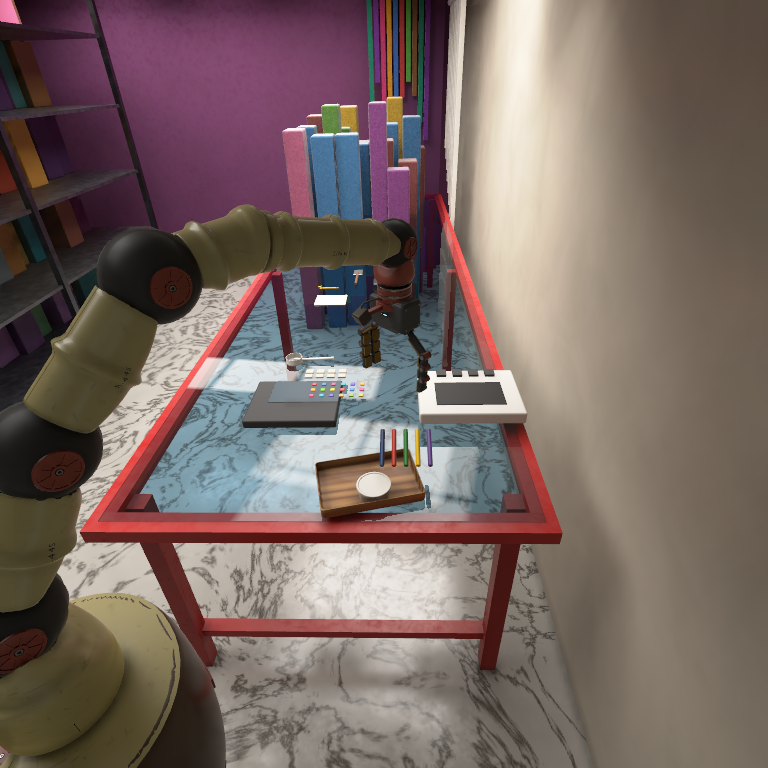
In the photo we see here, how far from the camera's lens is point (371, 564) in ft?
7.508

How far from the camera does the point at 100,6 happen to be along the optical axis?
177.72 inches

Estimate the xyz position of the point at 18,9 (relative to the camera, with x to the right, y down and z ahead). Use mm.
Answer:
(-3508, -3594, 4542)

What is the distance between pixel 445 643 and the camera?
6.440ft

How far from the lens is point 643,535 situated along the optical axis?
4.142 ft

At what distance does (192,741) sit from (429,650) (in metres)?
1.453

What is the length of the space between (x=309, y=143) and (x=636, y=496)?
3.654m

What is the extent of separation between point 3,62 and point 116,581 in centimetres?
452.2

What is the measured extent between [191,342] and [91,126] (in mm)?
2883

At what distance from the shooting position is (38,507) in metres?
0.505

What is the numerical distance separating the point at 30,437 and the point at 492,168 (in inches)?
131.70

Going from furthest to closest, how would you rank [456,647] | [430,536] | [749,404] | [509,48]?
[509,48], [456,647], [430,536], [749,404]

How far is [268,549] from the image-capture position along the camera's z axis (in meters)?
2.376

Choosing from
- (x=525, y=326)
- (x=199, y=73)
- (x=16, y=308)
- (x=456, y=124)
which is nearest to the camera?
(x=525, y=326)

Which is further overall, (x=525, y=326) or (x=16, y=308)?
(x=16, y=308)

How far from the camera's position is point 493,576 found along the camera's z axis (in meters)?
1.576

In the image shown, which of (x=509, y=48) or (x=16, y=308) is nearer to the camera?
(x=509, y=48)

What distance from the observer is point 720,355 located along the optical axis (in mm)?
954

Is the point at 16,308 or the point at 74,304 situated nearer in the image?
the point at 16,308

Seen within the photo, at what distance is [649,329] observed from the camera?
1224 millimetres

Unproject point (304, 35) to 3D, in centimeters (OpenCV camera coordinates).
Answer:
(-77.3, -338.7, 459.9)

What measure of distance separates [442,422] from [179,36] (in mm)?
5141

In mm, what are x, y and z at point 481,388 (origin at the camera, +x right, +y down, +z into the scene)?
(350, 16, 1700)
